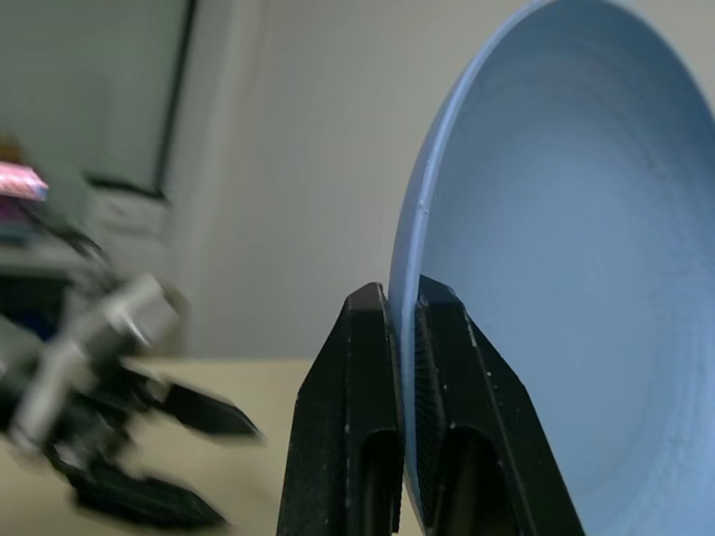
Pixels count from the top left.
Which is the closer of the two, the surface at (474, 68) or the blue plate located at (558, 222)?
Answer: the surface at (474, 68)
Tell me if the surface at (17, 420) is farther away than the surface at (584, 130).
Answer: yes
Please estimate how far the blue plate located at (558, 222) lies from the surface at (474, 68). Use centimetres.
Answer: 6.9 cm
For this image, is the surface at (625, 181) less than 30 cm away from the camera?
Answer: yes
Tell me the distance between the camera and the surface at (187, 404). Use centimetres.
Answer: 27.4 cm
Can you tell how far the surface at (361, 323) is from the camera, in centimetres?
Answer: 7.3 cm
